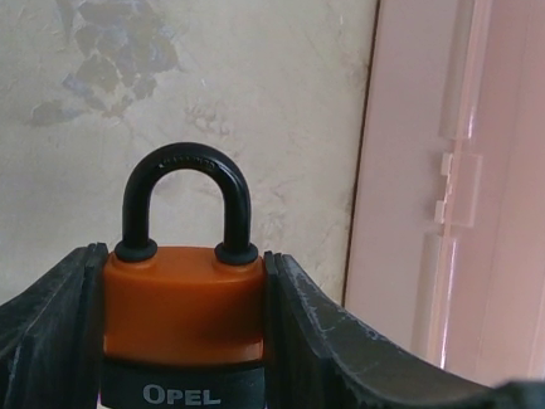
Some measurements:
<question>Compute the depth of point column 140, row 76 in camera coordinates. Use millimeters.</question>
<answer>About 333 mm from the camera.</answer>
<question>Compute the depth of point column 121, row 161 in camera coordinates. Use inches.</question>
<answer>Depth: 13.1 in.</answer>
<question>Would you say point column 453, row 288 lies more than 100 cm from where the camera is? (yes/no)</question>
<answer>no</answer>
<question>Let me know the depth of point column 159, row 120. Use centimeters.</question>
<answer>35.3 cm or so.</answer>
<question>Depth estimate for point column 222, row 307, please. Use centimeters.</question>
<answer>The camera is 13.4 cm from point column 222, row 307.</answer>
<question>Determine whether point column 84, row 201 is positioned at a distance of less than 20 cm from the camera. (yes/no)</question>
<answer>no</answer>
